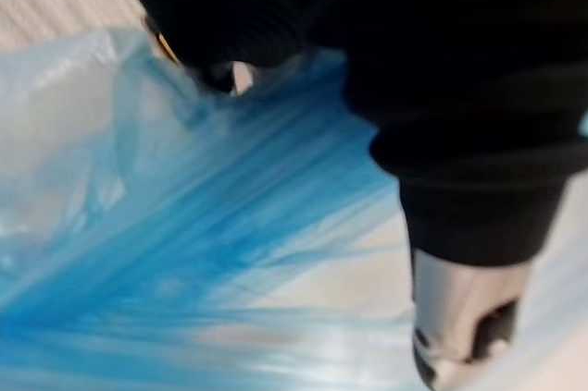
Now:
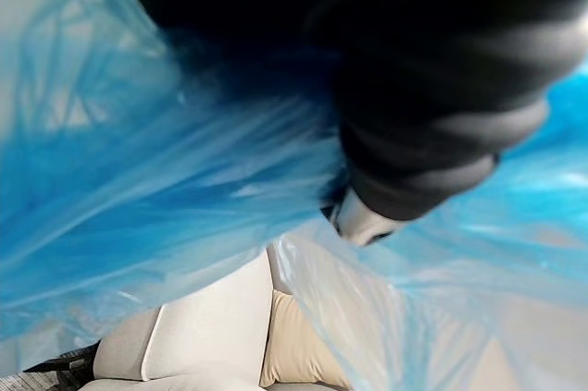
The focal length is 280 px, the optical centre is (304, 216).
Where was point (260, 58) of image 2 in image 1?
moved
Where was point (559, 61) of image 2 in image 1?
moved
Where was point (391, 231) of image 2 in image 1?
on the gripper
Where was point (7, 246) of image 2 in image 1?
out of view
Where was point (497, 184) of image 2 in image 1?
out of view
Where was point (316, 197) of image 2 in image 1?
moved
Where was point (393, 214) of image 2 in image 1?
on the gripper
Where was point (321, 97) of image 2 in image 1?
moved
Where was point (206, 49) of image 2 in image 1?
moved
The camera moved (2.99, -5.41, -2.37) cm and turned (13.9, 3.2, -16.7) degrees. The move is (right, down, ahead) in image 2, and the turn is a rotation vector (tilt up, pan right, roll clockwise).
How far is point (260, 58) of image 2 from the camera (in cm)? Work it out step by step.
In image 1: it moved, so can't triangulate
Estimated depth ≈ 6.2 cm
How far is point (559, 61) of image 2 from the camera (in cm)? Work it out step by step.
In image 1: it moved, so can't triangulate
Estimated depth ≈ 4.3 cm
